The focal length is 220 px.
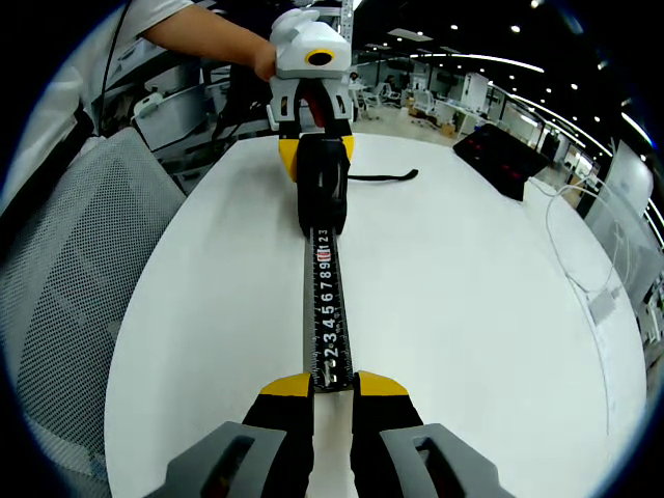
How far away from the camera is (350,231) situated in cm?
22.0

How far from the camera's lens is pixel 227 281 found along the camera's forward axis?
17.3 centimetres

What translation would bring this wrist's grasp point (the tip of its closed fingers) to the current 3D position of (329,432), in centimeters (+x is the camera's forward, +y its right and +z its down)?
(-2.1, -0.7, 3.9)

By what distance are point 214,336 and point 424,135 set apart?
3.766m

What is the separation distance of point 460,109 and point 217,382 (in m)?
4.810

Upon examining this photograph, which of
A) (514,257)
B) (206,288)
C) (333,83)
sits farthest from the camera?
(514,257)

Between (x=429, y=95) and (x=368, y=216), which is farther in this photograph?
(x=429, y=95)

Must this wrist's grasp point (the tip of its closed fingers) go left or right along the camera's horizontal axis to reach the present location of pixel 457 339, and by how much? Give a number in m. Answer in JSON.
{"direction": "right", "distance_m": 0.093}

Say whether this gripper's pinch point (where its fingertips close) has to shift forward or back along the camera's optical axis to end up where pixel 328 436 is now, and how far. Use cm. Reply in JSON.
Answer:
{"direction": "back", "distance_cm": 2.3}

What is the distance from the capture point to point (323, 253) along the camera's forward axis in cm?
17.6

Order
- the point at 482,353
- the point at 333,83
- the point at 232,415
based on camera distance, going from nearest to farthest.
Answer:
the point at 232,415, the point at 482,353, the point at 333,83

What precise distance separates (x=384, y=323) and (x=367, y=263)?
5.9 centimetres

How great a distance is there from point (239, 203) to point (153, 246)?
134mm

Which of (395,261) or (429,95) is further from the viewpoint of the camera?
(429,95)

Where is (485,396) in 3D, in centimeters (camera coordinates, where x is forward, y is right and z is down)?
(11.5, 11.4, 10.0)

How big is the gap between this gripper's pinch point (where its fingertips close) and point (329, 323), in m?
0.028

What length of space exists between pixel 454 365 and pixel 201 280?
221mm

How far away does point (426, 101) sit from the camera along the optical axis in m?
3.242

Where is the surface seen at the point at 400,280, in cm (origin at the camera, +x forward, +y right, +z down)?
(18.3, 5.7, 1.4)

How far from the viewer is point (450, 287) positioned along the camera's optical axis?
180 mm

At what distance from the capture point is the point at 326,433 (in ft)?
0.340

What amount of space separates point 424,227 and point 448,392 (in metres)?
0.175

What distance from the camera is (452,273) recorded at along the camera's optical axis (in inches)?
7.52

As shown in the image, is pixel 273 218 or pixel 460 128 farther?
pixel 460 128

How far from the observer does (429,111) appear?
10.873 feet

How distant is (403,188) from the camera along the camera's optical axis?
0.946 ft

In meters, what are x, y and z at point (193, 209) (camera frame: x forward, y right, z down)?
(0.245, -0.190, -0.075)
